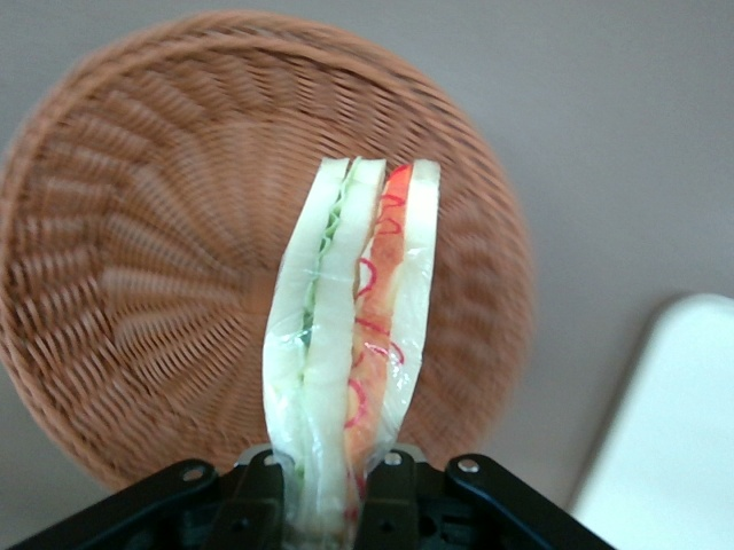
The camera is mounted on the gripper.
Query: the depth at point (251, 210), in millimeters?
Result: 269 mm
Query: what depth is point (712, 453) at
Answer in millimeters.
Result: 321 mm
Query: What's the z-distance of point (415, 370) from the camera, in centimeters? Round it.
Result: 12 cm
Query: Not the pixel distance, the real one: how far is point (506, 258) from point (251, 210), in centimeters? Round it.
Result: 15 cm
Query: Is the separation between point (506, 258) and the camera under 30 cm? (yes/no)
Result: yes
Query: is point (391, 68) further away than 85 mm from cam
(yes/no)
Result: yes
